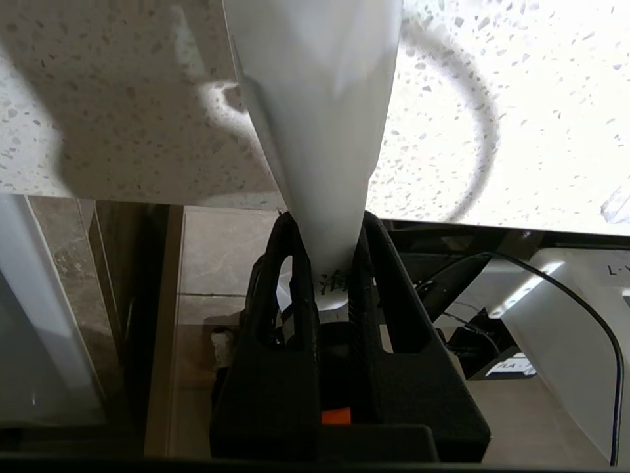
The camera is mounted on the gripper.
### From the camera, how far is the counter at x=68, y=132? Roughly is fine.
0.18 m

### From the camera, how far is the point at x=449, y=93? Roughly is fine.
0.19 m

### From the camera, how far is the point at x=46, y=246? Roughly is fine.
0.62 m

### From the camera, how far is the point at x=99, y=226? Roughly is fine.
0.69 m

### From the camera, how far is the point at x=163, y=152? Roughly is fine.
0.20 m

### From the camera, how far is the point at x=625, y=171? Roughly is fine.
0.25 m

